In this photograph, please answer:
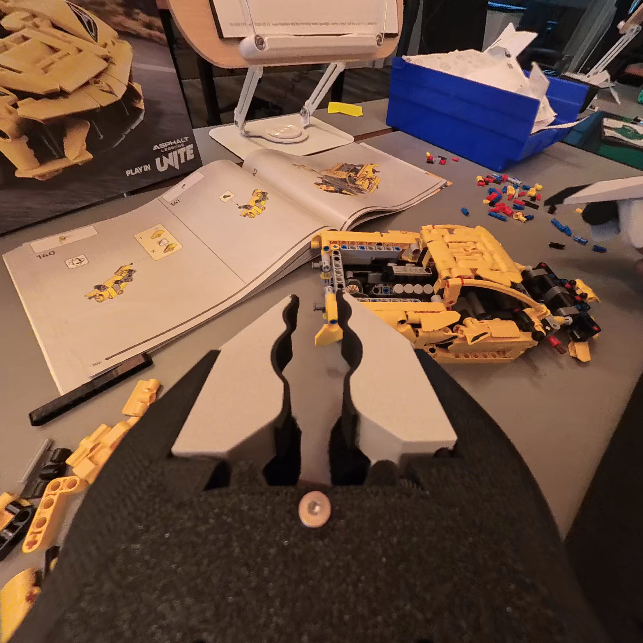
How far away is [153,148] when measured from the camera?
330 mm

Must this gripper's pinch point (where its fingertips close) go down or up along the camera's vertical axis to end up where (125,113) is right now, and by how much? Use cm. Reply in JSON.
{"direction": "up", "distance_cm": 21.2}

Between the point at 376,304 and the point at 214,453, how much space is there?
15.1 cm

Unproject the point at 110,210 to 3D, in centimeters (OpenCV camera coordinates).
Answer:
(-24.5, -12.9, 31.3)

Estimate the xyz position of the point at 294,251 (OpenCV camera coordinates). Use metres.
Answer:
(-0.026, -0.067, 0.257)

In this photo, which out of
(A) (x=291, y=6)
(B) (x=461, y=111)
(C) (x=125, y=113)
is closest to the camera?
(C) (x=125, y=113)

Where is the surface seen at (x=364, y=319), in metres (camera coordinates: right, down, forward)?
(0.018, -0.001, 0.111)

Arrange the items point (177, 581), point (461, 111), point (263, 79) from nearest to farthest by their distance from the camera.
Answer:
point (177, 581)
point (461, 111)
point (263, 79)

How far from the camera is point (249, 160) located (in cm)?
36.1

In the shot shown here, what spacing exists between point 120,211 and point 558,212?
58.6 cm

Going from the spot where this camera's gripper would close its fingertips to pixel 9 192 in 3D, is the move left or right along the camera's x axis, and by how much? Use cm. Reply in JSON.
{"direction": "left", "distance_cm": 30.0}

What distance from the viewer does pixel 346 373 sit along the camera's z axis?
19.7 centimetres

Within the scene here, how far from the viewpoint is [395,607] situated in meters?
0.04

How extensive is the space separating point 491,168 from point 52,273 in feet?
2.05

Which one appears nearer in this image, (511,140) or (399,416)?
(399,416)

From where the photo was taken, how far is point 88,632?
0.04 meters

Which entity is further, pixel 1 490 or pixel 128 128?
pixel 128 128

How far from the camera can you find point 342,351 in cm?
11.5

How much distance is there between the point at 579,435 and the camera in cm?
19.3

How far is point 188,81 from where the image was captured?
8.177 feet

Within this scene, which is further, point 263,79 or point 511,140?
point 263,79

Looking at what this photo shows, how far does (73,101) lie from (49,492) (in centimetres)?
33.9

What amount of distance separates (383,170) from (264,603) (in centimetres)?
49.9

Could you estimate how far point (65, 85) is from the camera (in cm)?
25.2

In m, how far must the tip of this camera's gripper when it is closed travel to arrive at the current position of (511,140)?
0.49

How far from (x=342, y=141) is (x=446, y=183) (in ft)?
0.68

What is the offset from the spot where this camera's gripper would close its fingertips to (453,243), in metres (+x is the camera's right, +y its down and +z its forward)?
(0.107, -0.048, 0.065)
